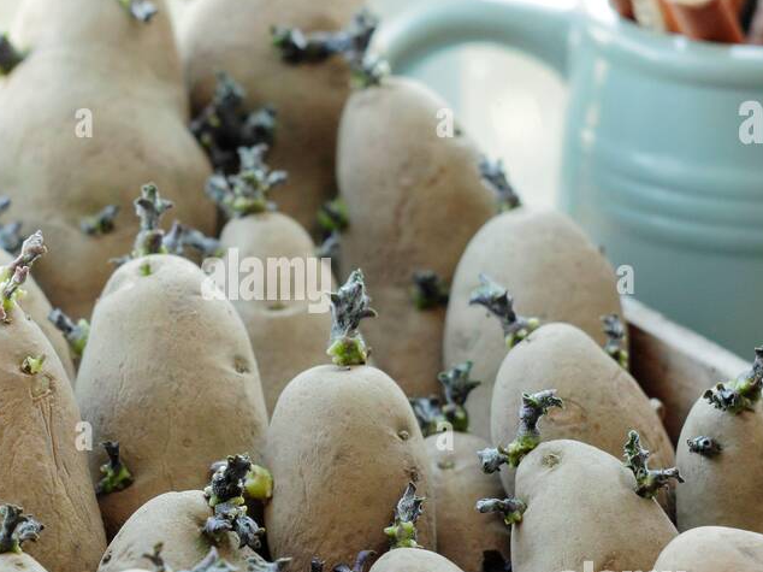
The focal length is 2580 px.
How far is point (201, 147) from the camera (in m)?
0.570
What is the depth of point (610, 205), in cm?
59.0
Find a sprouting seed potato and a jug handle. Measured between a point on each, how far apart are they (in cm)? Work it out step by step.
Sprouting seed potato: pixel (87, 104), depth: about 54.9 cm
Jug handle: pixel (485, 23), depth: about 61.4 cm
Offset across the image: about 9.4 cm
Depth offset = 61.4 - 54.9 = 6.5 cm
Total distance = sqrt(offset across the image^2 + depth offset^2) = sqrt(9.4^2 + 6.5^2) = 11.4 cm
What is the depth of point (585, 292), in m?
0.527
